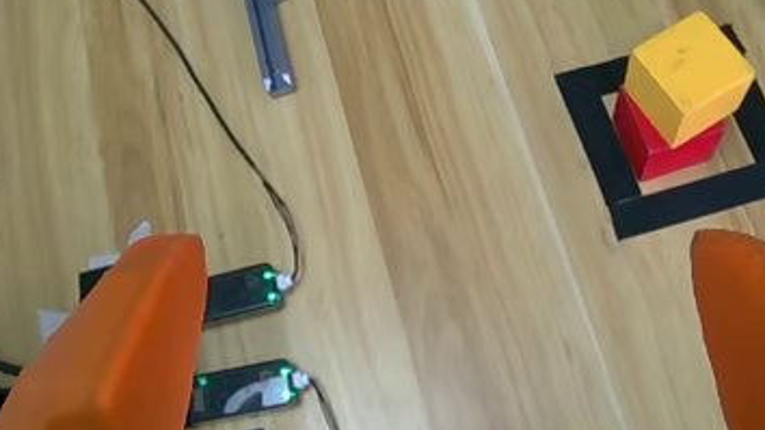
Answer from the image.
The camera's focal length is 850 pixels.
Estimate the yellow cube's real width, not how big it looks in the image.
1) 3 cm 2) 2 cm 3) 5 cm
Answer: 3
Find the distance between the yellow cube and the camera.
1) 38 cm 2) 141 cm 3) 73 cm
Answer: 1
